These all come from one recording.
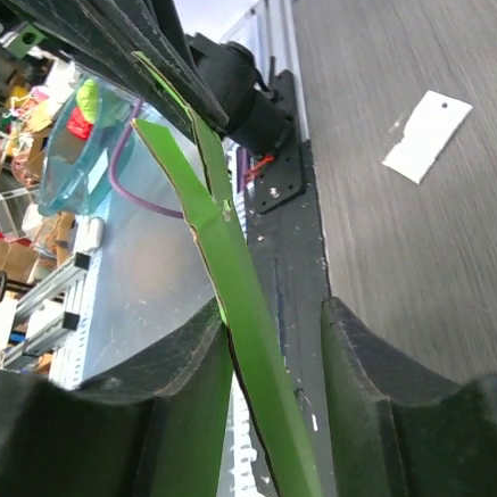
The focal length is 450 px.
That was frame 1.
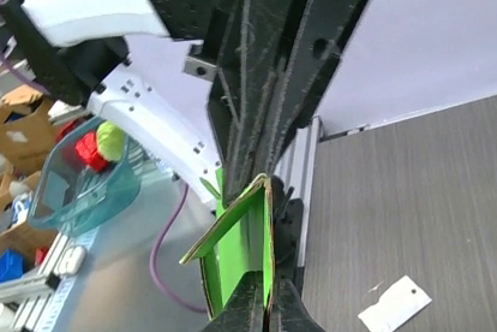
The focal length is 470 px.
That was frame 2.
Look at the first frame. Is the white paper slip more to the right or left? Right
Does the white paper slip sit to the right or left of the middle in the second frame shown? Right
